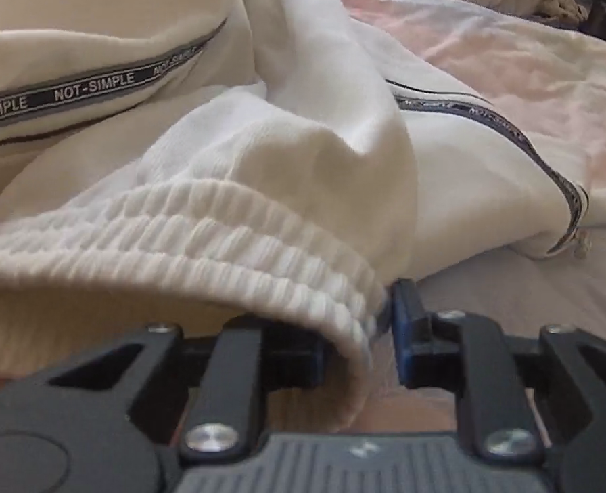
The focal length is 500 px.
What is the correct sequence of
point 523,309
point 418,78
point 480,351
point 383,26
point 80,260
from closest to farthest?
point 480,351 < point 80,260 < point 523,309 < point 418,78 < point 383,26

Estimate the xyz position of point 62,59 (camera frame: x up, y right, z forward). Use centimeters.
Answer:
(6.6, -9.2, 16.4)

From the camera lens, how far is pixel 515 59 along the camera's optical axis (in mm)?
483

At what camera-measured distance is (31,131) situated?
0.164m

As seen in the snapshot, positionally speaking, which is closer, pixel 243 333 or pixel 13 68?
pixel 243 333

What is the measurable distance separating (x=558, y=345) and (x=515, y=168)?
0.650 feet

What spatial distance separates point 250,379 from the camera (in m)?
0.076

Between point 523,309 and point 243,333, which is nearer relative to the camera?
point 243,333

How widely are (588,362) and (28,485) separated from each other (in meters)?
0.086

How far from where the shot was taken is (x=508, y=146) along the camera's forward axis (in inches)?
10.50

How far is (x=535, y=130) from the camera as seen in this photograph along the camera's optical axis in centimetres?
40.5

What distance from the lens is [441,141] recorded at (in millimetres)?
258

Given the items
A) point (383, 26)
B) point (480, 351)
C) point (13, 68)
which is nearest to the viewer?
point (480, 351)

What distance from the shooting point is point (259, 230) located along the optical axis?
119 mm

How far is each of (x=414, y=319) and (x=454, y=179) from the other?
6.27 inches

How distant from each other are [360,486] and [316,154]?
0.333ft

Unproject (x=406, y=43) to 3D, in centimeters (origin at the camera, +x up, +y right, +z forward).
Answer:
(20.1, 10.2, 46.7)

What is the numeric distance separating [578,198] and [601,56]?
415 millimetres

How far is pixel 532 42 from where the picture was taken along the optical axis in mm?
516

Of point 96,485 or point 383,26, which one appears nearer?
point 96,485

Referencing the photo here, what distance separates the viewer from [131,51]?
0.604 ft

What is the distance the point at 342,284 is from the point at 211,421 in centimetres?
5.8

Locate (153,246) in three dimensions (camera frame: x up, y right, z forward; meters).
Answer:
(-0.001, -0.033, 0.110)
